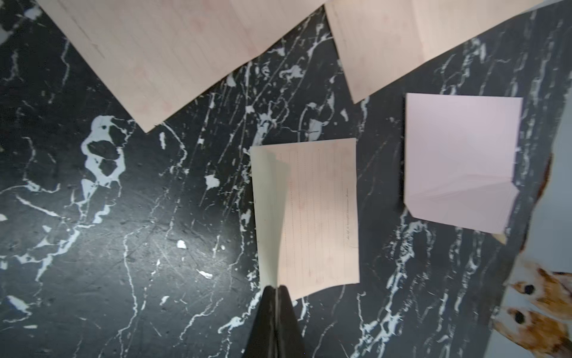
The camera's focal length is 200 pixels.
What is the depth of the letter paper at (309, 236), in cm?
18.7
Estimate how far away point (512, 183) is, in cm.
30.7
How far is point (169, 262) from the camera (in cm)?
15.4
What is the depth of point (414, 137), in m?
0.227
